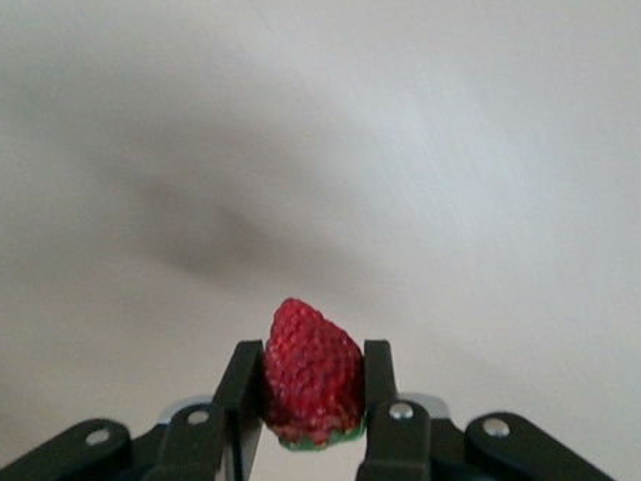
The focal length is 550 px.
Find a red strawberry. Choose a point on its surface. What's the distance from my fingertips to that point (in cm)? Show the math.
Where the fingertips would meet: at (315, 393), depth: about 16.4 cm
Red strawberry: at (311, 360), depth: about 13.6 cm
Ahead = object depth - fingertip depth = 13.6 - 16.4 = -2.8 cm
Right of the fingertips: about 0.1 cm
Down from the fingertips: about -1.8 cm
Distance = sqrt(ahead^2 + right^2 + down^2) = sqrt((-2.8)^2 + 0.1^2 + (-1.8)^2) = 3.3 cm
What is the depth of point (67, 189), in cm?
25.1
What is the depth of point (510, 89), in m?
0.259
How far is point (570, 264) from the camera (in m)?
0.268
